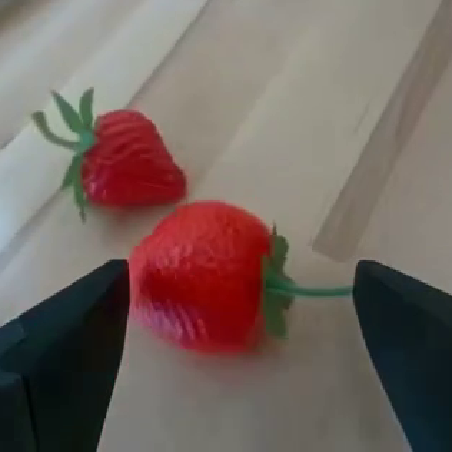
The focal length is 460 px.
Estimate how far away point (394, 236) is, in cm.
13.2
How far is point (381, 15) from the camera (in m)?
0.19
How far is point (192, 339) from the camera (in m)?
0.11
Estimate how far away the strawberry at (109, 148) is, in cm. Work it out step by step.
Real size ~ 3.1 cm
Endpoints: (68, 166), (156, 129)
Size in pixels = sqrt((156 - 68)**2 + (166 - 129)**2) = 95 px
Distance = focal length * real size / size in pixels = 460 * 3.1 / 95 = 15.0 cm
